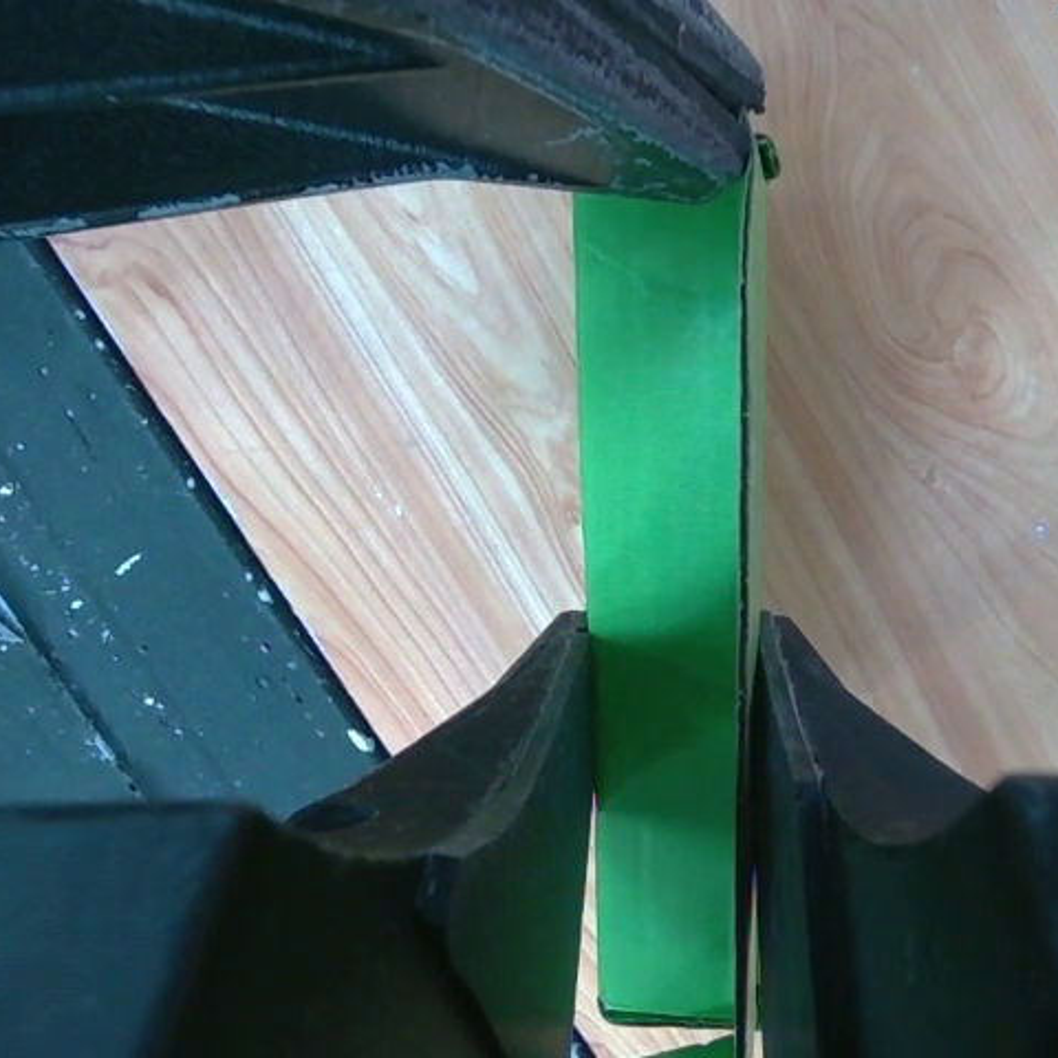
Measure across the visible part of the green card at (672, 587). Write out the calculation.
Physical span ≈ 2.1 cm
Edges: (589, 587), (754, 587)
Span in pixels = 754 - 589 = 165 px
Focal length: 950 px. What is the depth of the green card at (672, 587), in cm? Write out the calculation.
Depth = focal length · physical span / span in pixels = 950 · 2.1 / 165 = 12.1 cm
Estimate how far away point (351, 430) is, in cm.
21.6
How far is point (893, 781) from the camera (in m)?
0.081
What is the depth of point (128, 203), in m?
0.086
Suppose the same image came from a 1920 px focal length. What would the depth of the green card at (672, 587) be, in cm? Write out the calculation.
Depth = focal length · physical span / span in pixels = 1920 · 2.1 / 165 = 24.4 cm
